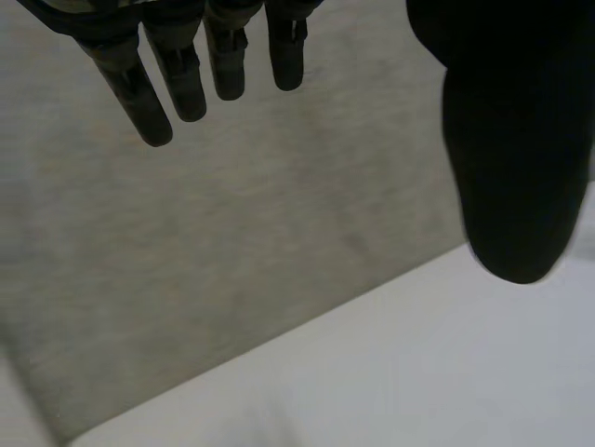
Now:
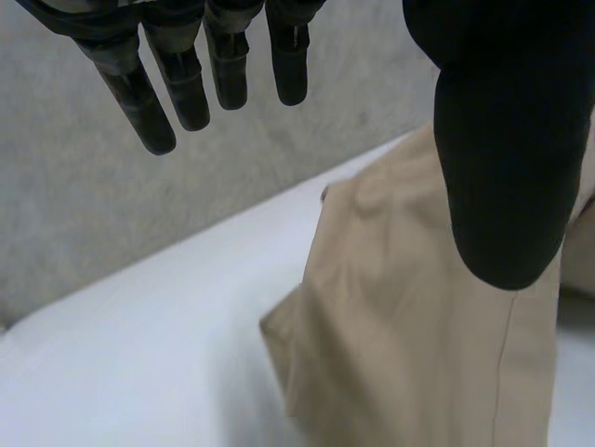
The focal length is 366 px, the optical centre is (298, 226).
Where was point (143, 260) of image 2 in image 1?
[208, 370]
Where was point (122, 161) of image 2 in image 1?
[198, 266]
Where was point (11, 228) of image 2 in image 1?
[83, 334]
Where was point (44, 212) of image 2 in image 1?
[116, 318]
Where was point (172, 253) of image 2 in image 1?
[242, 365]
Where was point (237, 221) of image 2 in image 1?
[310, 330]
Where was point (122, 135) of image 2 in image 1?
[201, 241]
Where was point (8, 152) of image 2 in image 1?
[93, 257]
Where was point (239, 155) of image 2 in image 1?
[312, 260]
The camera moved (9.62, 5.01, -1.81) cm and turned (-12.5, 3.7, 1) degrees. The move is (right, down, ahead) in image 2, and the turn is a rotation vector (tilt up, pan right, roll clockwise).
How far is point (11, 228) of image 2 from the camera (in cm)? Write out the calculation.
Same point in image 1: (83, 334)
Lens distortion: small
With the camera's turn undone = (83, 334) rotated by (12.5, -3.7, -1) degrees = (61, 258)
Disparity in x = 61 - 11 = 50 px
Pixels from centre = 61 - 298 = -237 px
Depth = (focal length * move right - pixels from centre * move ahead) / disparity = (366 * 9.62 - (-237) * (-1.81)) / 50 = (3520.92 - 428.97) / 50 = 3091.95 / 50 = 61.8 cm
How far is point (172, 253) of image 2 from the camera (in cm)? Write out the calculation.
Same point in image 1: (242, 365)
Lens distortion: small
With the camera's turn undone = (242, 365) rotated by (12.5, -3.7, -1) degrees = (223, 281)
Disparity in x = 223 - 172 = 51 px
Pixels from centre = 223 - 298 = -75 px
Depth = (focal length * move right - pixels from centre * move ahead) / disparity = (366 * 9.62 - (-75) * (-1.81)) / 51 = (3520.92 - 135.75) / 51 = 3385.17 / 51 = 66.4 cm
